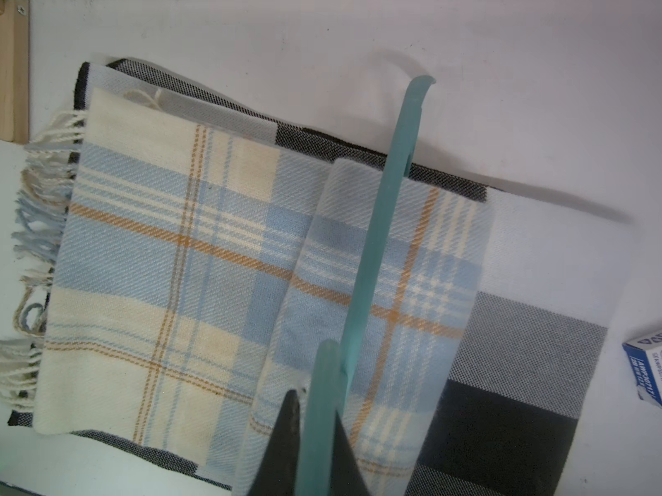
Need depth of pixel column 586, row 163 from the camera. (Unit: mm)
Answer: 238
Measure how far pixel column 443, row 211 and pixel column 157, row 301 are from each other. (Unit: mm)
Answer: 222
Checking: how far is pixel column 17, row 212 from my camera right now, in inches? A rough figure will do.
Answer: 9
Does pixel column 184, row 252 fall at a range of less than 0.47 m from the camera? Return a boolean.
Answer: true
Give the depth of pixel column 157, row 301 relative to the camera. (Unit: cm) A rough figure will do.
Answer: 21
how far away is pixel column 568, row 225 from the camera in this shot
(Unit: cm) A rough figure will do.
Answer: 23
